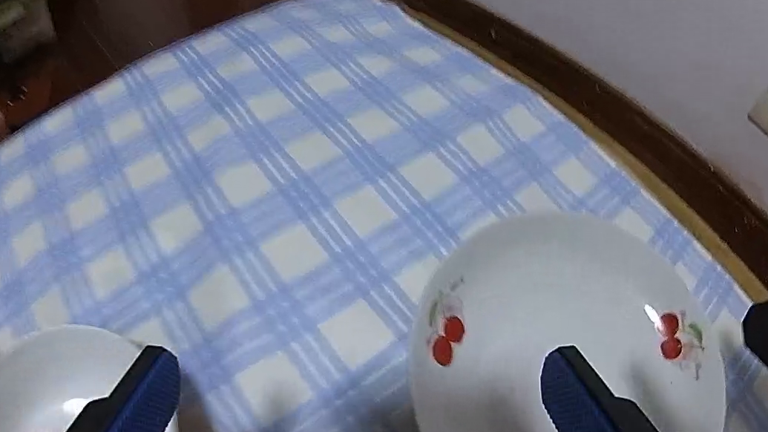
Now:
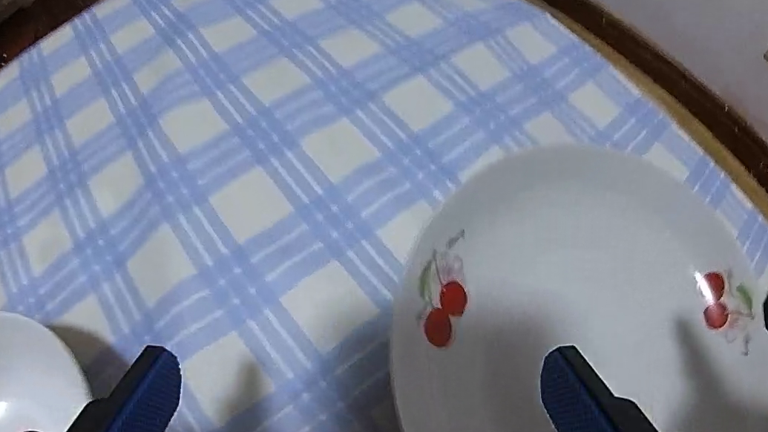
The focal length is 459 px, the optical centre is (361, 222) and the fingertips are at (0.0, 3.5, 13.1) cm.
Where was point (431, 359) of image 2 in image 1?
[438, 375]
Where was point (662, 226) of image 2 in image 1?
[625, 277]
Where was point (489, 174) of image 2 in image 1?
[484, 233]
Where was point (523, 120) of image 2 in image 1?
[514, 191]
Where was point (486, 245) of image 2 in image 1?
[481, 289]
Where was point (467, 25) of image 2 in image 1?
[470, 107]
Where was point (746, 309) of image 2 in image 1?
[697, 342]
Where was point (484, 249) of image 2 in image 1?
[479, 291]
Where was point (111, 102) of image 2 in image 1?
[166, 155]
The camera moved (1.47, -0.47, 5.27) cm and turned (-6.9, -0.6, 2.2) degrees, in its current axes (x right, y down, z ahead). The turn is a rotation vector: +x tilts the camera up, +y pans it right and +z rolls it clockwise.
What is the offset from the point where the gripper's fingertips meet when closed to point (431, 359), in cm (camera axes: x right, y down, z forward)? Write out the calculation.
In image 1: (438, 375)
Lens distortion: small
Corrected for the turn = (438, 375) rotated by (6.9, 0.6, -2.2) degrees = (445, 313)
Parallax in y = 313 - 359 = -46 px
Pixels from centre = 313 - 222 = 91 px
Depth = (focal length * move down - pixels from centre * move ahead) / parallax = (459 * (-0.47) - 91 * 5.27) / (-46) = (-215.73 - 479.57) / (-46) = -695.3 / (-46) = 15.1 cm
Right of the camera ≈ 2.4 cm
Down from the camera ≈ 4.7 cm
Offset = (right, down, depth) - fingertips = (2.4, 4.7, 15.1) - (0.0, 3.5, 13.1) = (2.4, 1.2, 2.0) cm
Between the fingers? no
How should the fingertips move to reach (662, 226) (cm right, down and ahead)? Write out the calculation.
In image 1: (625, 277)
Lens distortion: too large to triangulate
Depth by eye ≈ 19.0 cm
Right of the camera ≈ 14.8 cm
Down from the camera ≈ 0.2 cm
Offset = (right, down, depth) - fingertips = (14.8, 0.2, 19.0) - (0.0, 3.5, 13.1) = (14.8, -3.3, 5.9) cm
Between the fingers? no
